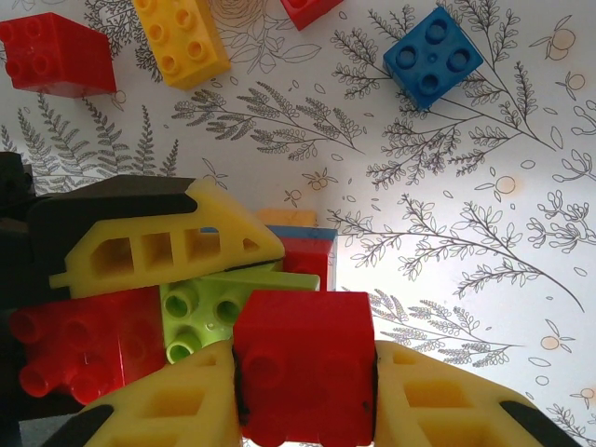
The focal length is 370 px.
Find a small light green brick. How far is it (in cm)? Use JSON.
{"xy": [201, 307], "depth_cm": 10.8}
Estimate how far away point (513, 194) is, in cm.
18.3
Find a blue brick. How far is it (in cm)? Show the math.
Position in the image: (433, 58)
Opposite edges: (409, 32), (453, 86)
Apparent span = sqrt((453 - 409)**2 + (86 - 32)**2) = 70 px
Real span ~ 3.1 cm
Depth = focal length * real span / apparent span = 370 * 3.1 / 70 = 16.4 cm
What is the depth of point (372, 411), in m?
0.08
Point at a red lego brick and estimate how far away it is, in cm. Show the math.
Position in the image: (304, 354)
Opposite edges: (238, 368), (374, 368)
Apparent span = 374 - 238 = 136 px
Real span ~ 3.0 cm
Depth = focal length * real span / apparent span = 370 * 3.0 / 136 = 8.2 cm
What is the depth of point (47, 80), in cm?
17.9
